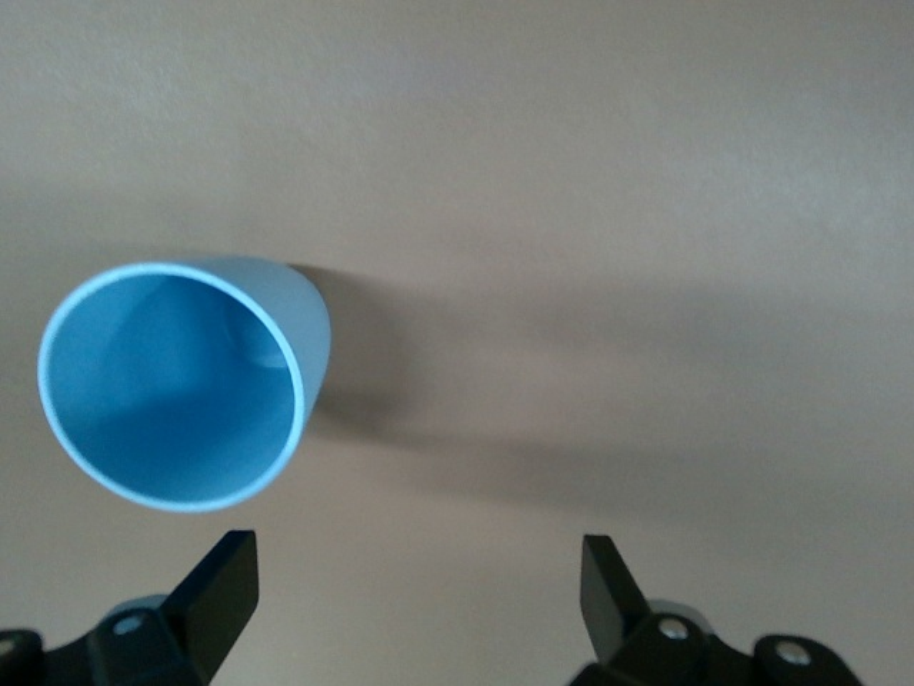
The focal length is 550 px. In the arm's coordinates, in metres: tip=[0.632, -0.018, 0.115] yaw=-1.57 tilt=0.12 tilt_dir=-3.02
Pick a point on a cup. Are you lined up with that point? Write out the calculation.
Cup: pixel (179, 388)
Where the gripper would land: (433, 408)
Error right in the image ≈ -0.105 m
Error up in the image ≈ 0.026 m
Image right, in the arm's axes = (cos(yaw), sin(yaw)) = (cos(-1.57), sin(-1.57)) = (0.001, -1.000)
Image up, in the arm's axes = (-sin(yaw), cos(yaw)) = (1.000, 0.001)
Move = error right × image right + error up × image up = -0.105 × (0.001, -1.000) + 0.026 × (1.000, 0.001) = (0.026, 0.105) m
New position = tip + move = (0.632, -0.018) + (0.026, 0.105) = (0.658, 0.087) m
Length of the move = √(0.026² + 0.105²) = 0.108 m
Lined up (within 0.02 m)? 0.108 ≥ 0.02, so no
